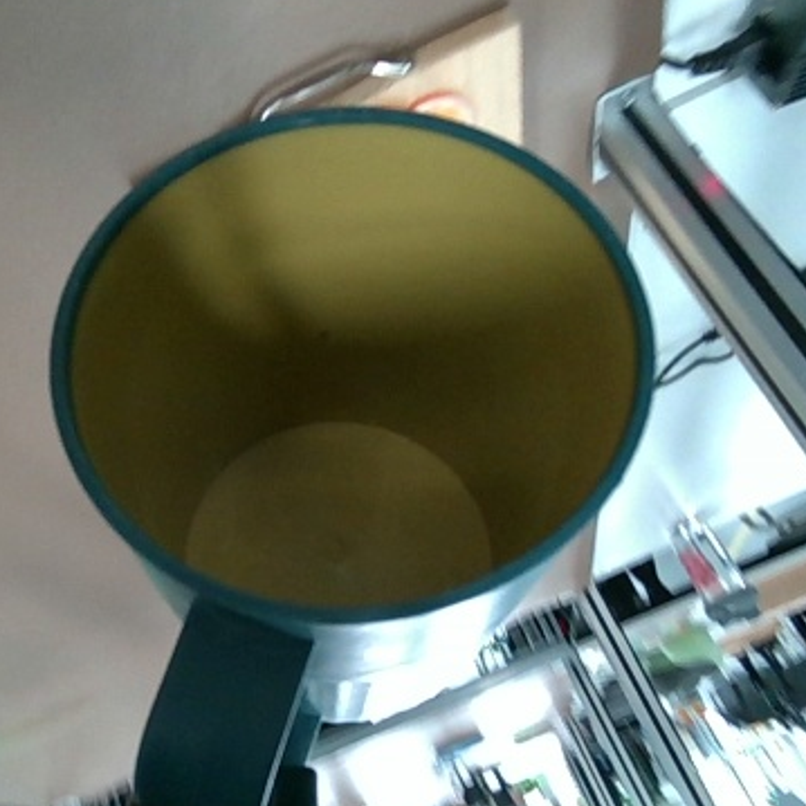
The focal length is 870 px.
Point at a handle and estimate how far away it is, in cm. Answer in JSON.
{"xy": [376, 66], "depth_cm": 49.2}
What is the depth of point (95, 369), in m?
0.14
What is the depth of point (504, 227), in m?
0.15
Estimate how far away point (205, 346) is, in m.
0.17
